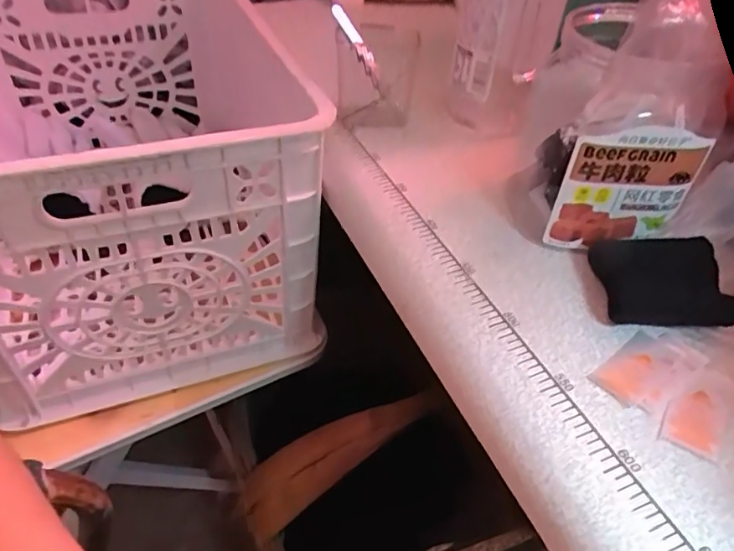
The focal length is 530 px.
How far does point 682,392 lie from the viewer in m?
0.295

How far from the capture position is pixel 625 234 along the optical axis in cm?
36.1

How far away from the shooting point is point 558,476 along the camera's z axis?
0.265 meters

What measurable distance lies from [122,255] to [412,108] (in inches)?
11.35

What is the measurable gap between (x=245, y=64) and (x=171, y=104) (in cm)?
16.7

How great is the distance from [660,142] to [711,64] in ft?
0.151

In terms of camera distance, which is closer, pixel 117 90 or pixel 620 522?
pixel 620 522

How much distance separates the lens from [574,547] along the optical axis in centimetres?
25.1

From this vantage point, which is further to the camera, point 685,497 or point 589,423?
point 589,423

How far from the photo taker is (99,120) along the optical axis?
28.50 inches

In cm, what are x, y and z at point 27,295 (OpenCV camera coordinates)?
(-26.3, 1.6, 40.2)

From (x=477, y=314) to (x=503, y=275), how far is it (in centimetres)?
4.3

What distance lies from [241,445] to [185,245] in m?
0.385

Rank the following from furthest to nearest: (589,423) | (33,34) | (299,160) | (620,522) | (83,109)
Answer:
(83,109)
(33,34)
(299,160)
(589,423)
(620,522)

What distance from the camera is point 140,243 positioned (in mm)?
417

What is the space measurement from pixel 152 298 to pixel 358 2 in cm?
48.8

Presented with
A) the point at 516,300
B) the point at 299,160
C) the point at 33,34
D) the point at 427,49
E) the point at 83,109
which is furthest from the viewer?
the point at 83,109

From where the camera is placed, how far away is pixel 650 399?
0.291 metres

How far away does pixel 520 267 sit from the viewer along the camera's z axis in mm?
368

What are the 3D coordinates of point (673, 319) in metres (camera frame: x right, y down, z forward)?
(0.189, 0.027, 0.333)

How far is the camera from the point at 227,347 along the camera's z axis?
1.797 feet

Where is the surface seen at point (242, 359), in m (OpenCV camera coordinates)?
(-0.132, 0.089, 0.554)

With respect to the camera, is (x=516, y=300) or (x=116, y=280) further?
(x=116, y=280)
